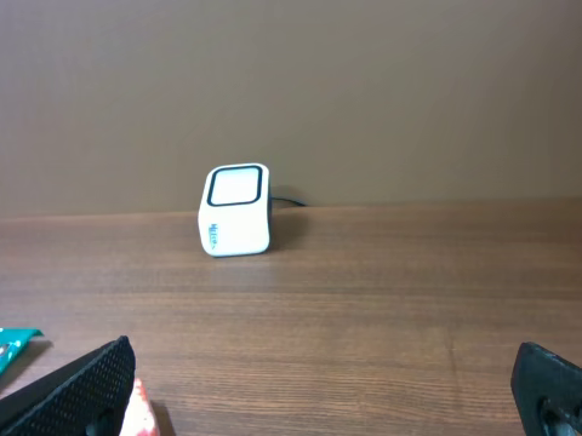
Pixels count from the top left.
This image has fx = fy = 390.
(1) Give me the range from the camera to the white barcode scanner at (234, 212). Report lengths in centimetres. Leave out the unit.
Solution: 50.2
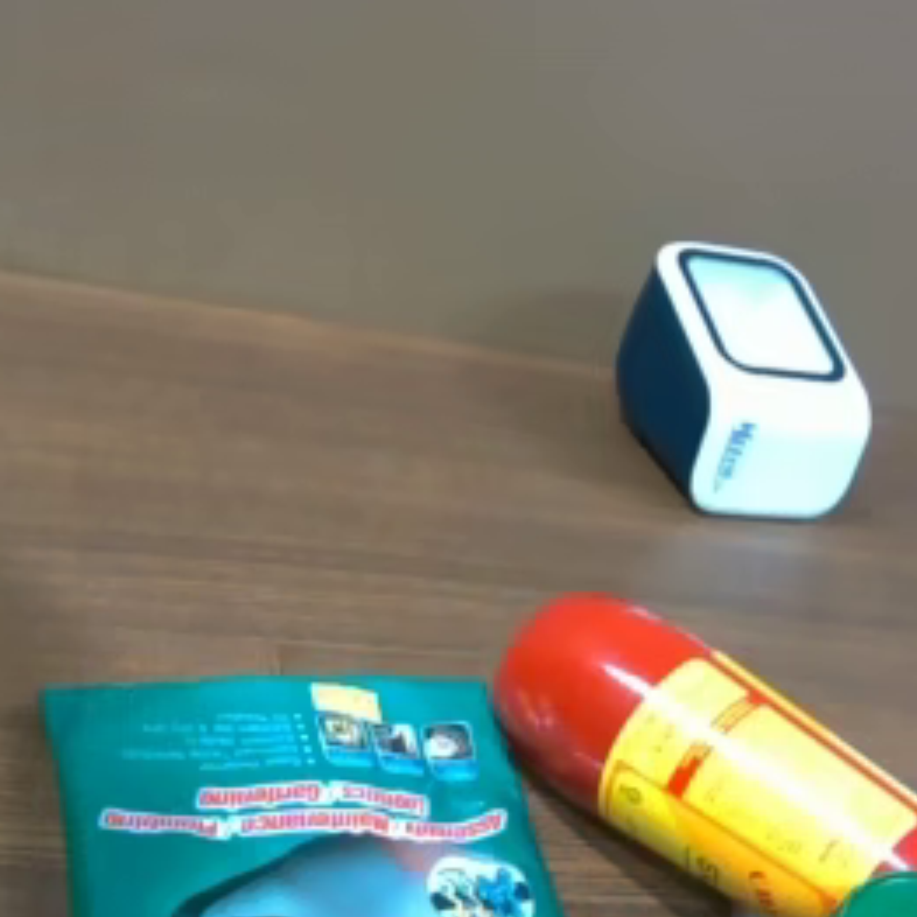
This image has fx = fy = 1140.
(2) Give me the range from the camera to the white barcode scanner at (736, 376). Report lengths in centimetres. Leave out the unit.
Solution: 51.0
